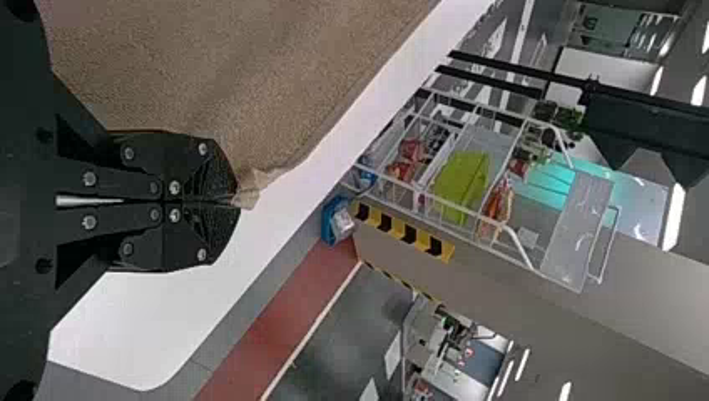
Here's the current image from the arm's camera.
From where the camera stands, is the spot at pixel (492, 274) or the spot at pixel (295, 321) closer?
the spot at pixel (492, 274)

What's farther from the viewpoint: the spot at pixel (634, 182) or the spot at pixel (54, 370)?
the spot at pixel (634, 182)

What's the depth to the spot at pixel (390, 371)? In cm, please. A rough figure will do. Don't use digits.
seven hundred forty centimetres

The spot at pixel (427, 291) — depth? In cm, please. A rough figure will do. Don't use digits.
two hundred eighty-six centimetres

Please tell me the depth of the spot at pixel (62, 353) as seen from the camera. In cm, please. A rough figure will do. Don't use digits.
thirty-three centimetres

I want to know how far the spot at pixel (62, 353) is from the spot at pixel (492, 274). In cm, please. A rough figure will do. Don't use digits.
two hundred twenty-one centimetres

